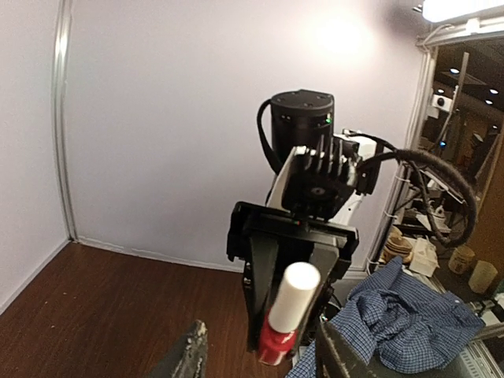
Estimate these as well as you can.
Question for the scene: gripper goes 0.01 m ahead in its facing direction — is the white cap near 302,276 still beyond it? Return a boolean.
True
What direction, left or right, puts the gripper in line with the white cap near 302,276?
Right, no doubt.
